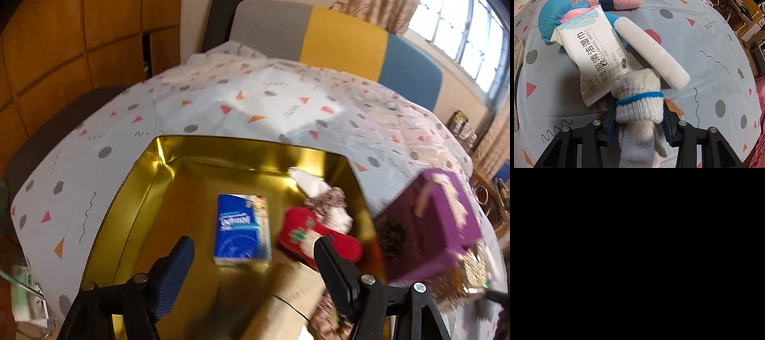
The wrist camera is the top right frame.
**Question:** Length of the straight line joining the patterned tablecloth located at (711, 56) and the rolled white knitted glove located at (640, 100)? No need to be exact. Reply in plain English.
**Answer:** About 18 centimetres.

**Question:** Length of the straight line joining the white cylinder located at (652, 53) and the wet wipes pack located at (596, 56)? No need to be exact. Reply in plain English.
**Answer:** About 6 centimetres.

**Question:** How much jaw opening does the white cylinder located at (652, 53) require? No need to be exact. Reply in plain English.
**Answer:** It measures about 2 centimetres.

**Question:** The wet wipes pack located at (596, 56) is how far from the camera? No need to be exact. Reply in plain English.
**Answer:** That's 11 centimetres.

